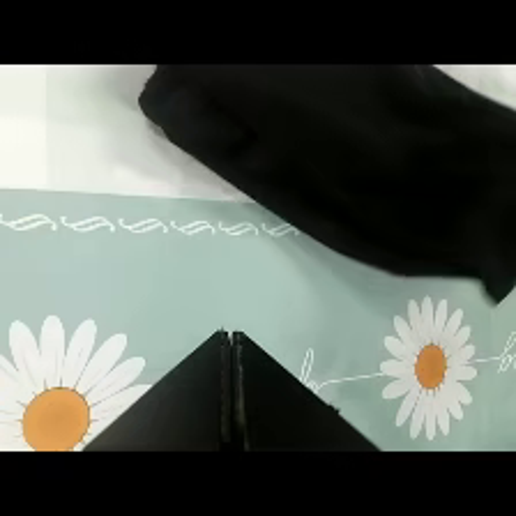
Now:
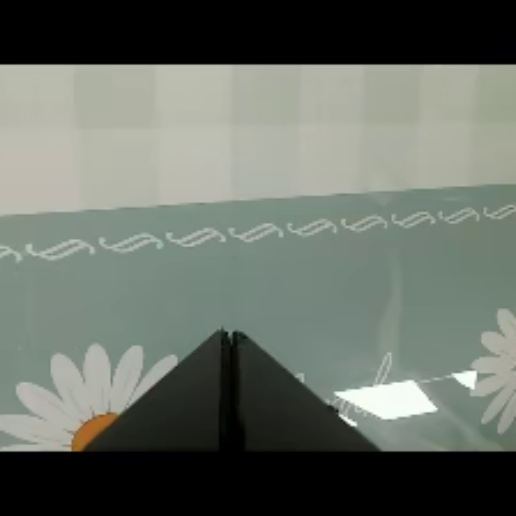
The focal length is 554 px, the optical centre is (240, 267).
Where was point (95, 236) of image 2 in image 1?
[58, 214]
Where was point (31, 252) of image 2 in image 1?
[1, 221]
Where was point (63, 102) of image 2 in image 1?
[38, 101]
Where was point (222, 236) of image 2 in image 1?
[165, 227]
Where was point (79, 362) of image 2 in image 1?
[36, 333]
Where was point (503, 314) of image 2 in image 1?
[399, 321]
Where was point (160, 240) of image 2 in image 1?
[112, 224]
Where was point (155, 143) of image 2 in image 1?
[111, 143]
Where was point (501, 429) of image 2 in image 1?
[413, 433]
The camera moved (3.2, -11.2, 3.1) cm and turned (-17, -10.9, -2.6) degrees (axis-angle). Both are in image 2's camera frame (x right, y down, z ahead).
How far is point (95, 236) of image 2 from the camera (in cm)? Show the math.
In image 1: (58, 214)
Lens distortion: small
Without the rotation = (58, 214) rotated by (17, 10.9, 2.6) degrees = (167, 38)
Shift in y = 38 - 236 = -198 px
Pixels from centre = 38 - 267 = -229 px
Depth = (focal length * move down - pixels from centre * move ahead) / shift = (554 * (-11.2) - (-229) * 3.1) / (-198) = (-6204.8 - (-709.9)) / (-198) = -5494.9 / (-198) = 27.8 cm
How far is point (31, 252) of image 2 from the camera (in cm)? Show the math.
In image 1: (1, 221)
Lens distortion: small
Without the rotation = (1, 221) rotated by (17, 10.9, 2.6) degrees = (112, 45)
Shift in y = 45 - 252 = -207 px
Pixels from centre = 45 - 267 = -222 px
Depth = (focal length * move down - pixels from centre * move ahead) / shift = (554 * (-11.2) - (-222) * 3.1) / (-207) = (-6204.8 - (-688.2)) / (-207) = -5516.6 / (-207) = 26.7 cm
